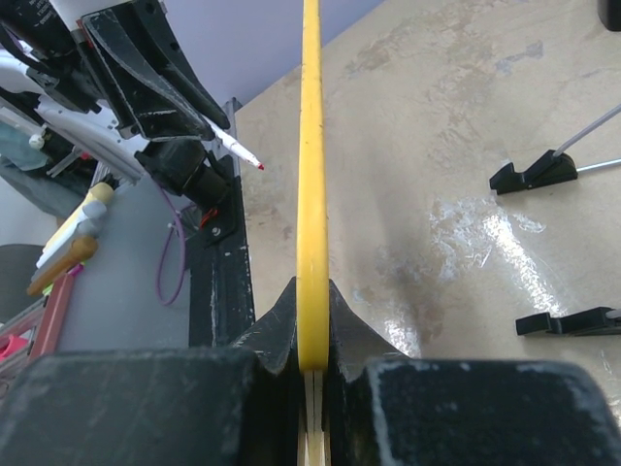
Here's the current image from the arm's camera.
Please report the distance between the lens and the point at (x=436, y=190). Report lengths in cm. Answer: 43.6
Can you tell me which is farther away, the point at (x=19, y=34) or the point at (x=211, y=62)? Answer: point at (x=211, y=62)
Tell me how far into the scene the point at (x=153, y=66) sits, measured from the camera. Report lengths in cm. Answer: 31.1
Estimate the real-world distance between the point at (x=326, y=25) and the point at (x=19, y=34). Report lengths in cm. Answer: 55.9
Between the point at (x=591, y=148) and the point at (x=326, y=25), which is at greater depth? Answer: point at (x=326, y=25)
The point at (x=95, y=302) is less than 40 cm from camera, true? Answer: Nope.
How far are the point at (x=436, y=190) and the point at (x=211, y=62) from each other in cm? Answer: 57.5
